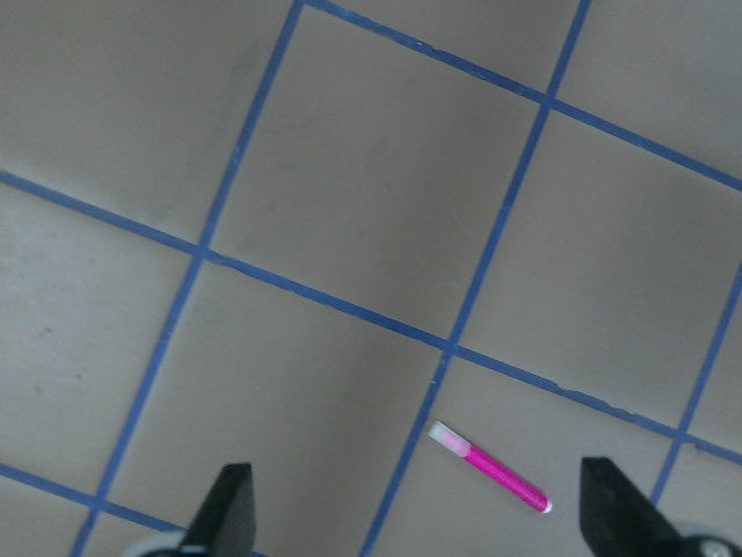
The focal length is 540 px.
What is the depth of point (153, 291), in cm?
46.8
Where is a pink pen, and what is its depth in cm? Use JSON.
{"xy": [442, 434], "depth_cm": 48.8}
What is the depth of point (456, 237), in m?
0.49
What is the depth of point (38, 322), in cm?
46.2
